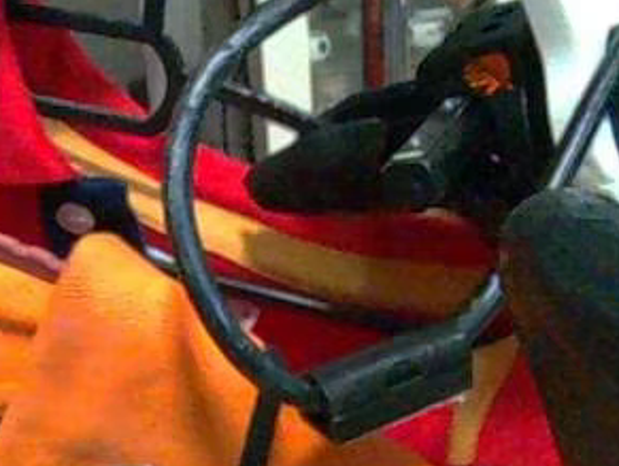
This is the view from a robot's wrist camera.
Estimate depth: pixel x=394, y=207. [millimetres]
approximately 220 millimetres
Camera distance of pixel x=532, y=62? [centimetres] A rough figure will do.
approximately 21 centimetres
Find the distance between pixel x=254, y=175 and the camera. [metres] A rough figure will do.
approximately 0.28 metres
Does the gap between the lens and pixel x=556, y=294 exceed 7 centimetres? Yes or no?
yes
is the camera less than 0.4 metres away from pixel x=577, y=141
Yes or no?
yes
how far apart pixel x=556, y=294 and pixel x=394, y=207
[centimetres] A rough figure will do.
approximately 13 centimetres
